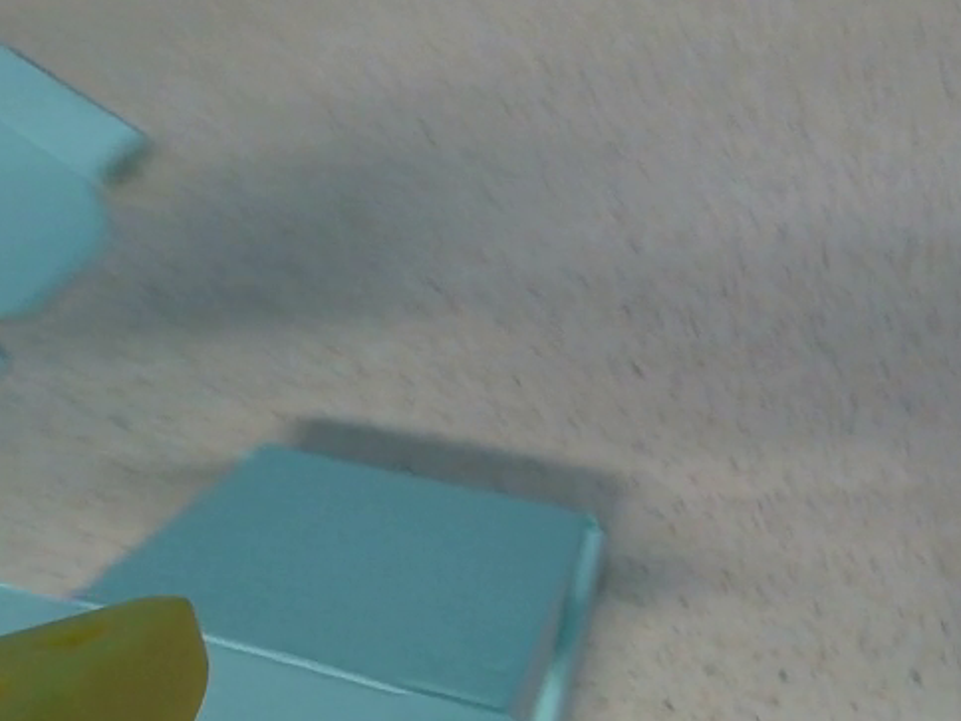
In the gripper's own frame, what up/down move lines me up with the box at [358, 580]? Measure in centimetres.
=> 10.8 down
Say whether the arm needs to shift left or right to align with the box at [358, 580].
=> left
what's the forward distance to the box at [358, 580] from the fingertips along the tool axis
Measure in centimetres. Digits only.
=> 12.5
